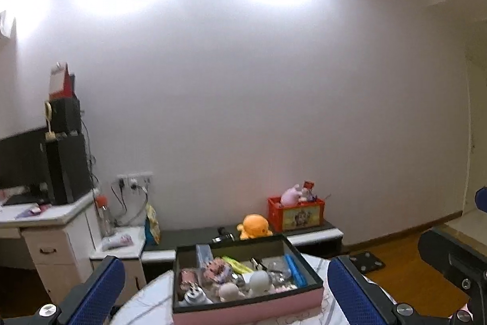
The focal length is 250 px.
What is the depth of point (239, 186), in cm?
158.0
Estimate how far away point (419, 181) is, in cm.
179.2
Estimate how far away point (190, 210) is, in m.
1.57
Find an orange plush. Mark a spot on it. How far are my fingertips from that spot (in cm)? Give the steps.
Where the fingertips would meet: at (223, 250), depth ≈ 13.1 cm
Orange plush: at (255, 225), depth ≈ 133.5 cm
Ahead = object depth - fingertip depth = 133.5 - 13.1 = 120.4 cm
Right of the fingertips ≈ 17.1 cm
Down from the fingertips ≈ 18.0 cm
Straight-line distance = sqrt(ahead^2 + right^2 + down^2) = sqrt(120.4^2 + 17.1^2 + 18.0^2) = 122.9 cm
